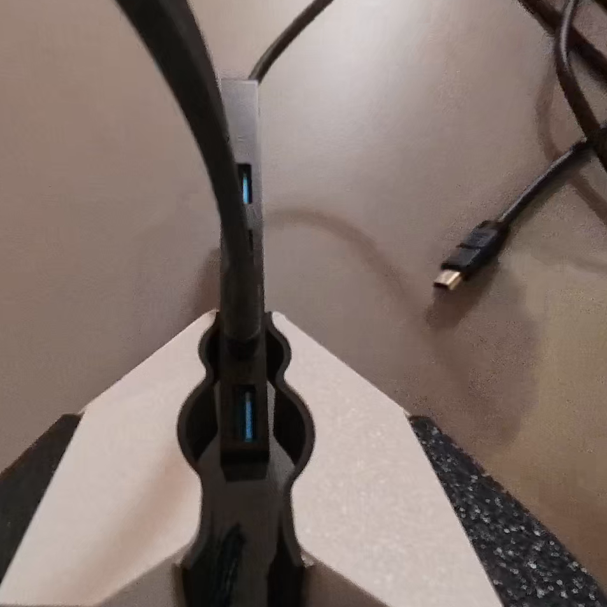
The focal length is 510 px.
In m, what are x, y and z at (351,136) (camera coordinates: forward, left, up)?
(0.208, -0.016, 0.061)

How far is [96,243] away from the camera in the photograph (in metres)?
0.177

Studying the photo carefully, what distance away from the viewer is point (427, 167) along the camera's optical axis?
20.5 cm

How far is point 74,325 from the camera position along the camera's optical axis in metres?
0.162

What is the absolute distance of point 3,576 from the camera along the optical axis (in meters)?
0.058

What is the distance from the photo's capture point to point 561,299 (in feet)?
0.607

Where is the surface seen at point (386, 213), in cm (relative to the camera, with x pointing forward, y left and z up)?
(19.4, -2.7, 3.0)

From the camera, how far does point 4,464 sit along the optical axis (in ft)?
0.460

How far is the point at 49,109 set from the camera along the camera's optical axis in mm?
201

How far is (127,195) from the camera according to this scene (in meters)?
0.187

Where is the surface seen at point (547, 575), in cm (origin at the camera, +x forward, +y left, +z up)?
(6.8, -3.2, -3.7)

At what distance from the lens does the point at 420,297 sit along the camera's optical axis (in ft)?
0.591
